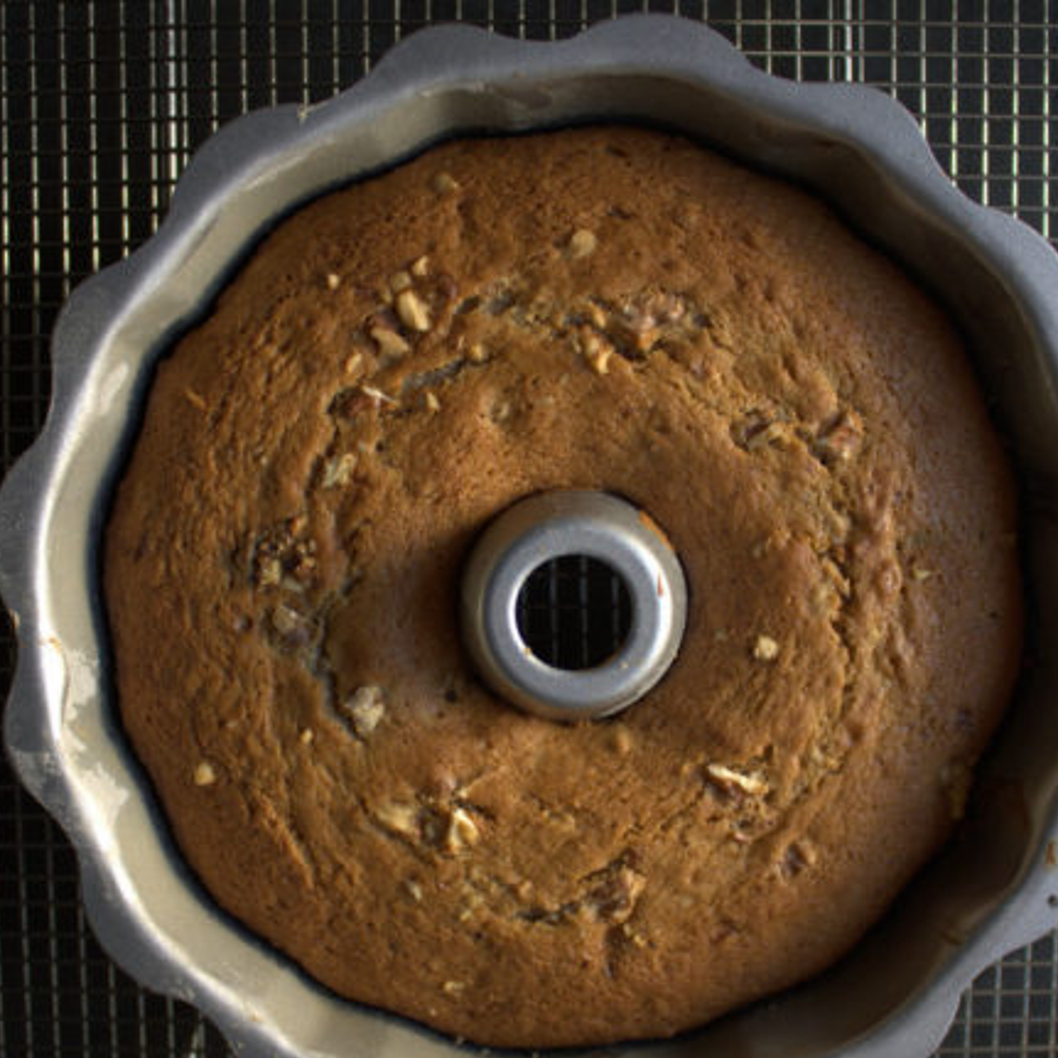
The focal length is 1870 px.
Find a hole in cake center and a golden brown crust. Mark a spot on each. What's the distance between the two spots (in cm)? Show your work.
Hole in cake center: pixel (575, 612), depth ≈ 46.3 cm
Golden brown crust: pixel (504, 408), depth ≈ 39.3 cm
Difference across the image ≈ 4.6 cm
Depth difference = 46.3 - 39.3 = 7.0 cm
Total distance = √(difference across the image² + depth difference²) = √(4.6² + 7.0²) = 8.4 cm
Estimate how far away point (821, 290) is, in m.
0.402
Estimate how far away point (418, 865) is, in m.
0.402
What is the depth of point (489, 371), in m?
0.392
